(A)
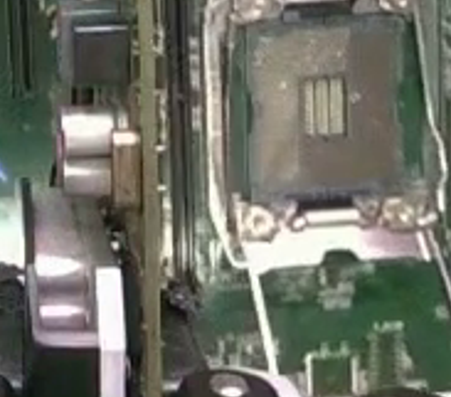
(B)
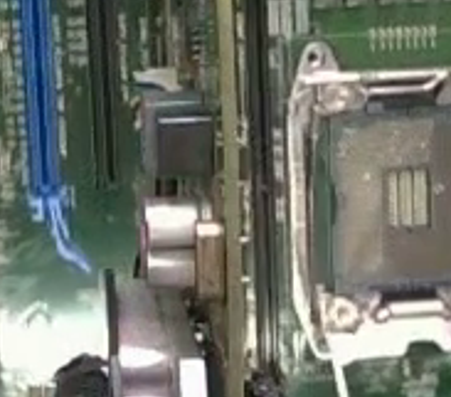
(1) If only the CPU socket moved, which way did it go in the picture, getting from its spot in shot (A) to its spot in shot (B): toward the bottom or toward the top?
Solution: Toward the bottom
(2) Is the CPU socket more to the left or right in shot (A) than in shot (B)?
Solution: Left
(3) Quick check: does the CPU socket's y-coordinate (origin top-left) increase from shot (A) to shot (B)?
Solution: Yes
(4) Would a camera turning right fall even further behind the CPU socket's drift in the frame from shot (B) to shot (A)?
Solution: Yes
